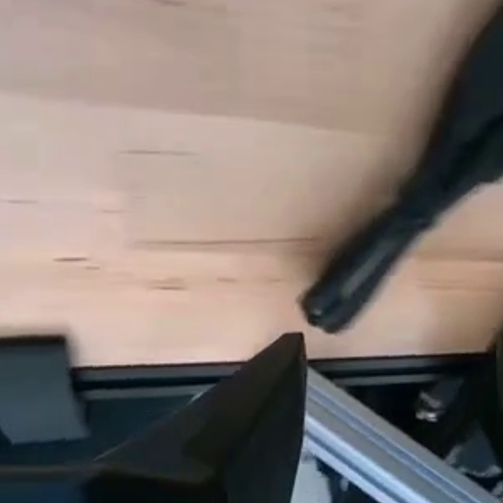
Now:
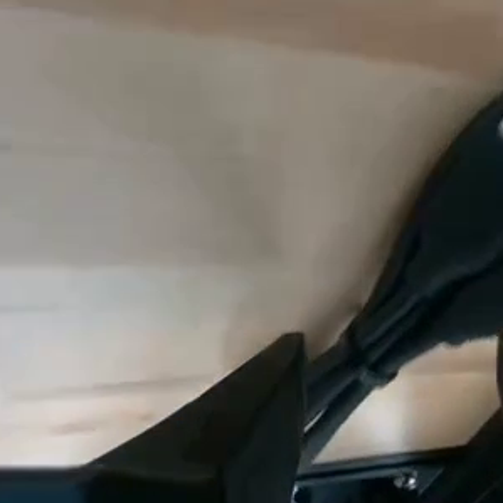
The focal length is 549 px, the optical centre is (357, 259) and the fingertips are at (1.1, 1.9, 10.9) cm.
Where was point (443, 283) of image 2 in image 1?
[480, 126]
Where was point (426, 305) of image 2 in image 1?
[464, 150]
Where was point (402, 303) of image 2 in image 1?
[446, 150]
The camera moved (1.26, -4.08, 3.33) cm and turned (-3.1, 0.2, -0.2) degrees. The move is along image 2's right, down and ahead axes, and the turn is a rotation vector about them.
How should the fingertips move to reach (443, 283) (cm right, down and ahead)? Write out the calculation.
Match in image 1: (480, 126)
Lens distortion: small
Without the rotation = (480, 126) rotated by (3.1, -0.2, 0.2) degrees = (480, 95)
Shift in y = 95 - 283 = -188 px
Pixels from centre = 95 - 259 = -164 px
Depth = (focal length * move down - pixels from centre * move ahead) / shift = (549 * (-4.08) - (-164) * 3.33) / (-188) = (-2239.92 - (-546.12)) / (-188) = -1693.8 / (-188) = 9.0 cm
Right of the camera = (x - centre x) * depth / focal length = (443 - 357) * 9.0 / 549 = 1.4 cm
Down from the camera = (y - centre y) * depth / focal length = (283 - 259) * 9.0 / 549 = 0.4 cm
Offset = (right, down, depth) - fingertips = (1.4, 0.4, 9.0) - (1.1, 1.9, 10.9) = (0.3, -1.5, -1.9) cm
Between the fingers? no
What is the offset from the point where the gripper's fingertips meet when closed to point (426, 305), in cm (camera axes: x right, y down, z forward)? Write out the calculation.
Match in image 1: (464, 150)
Lens distortion: small
Without the rotation = (464, 150) rotated by (3.1, -0.2, 0.2) degrees = (464, 119)
Shift in y = 119 - 305 = -186 px
Pixels from centre = 119 - 259 = -140 px
Depth = (focal length * move down - pixels from centre * move ahead) / shift = (549 * (-4.08) - (-140) * 3.33) / (-186) = (-2239.92 - (-466.2)) / (-186) = -1773.72 / (-186) = 9.5 cm
Right of the camera = (x - centre x) * depth / focal length = (426 - 357) * 9.5 / 549 = 1.2 cm
Down from the camera = (y - centre y) * depth / focal length = (305 - 259) * 9.5 / 549 = 0.8 cm
Offset = (right, down, depth) - fingertips = (1.2, 0.8, 9.5) - (1.1, 1.9, 10.9) = (0.1, -1.1, -1.4) cm
Between the fingers? maybe
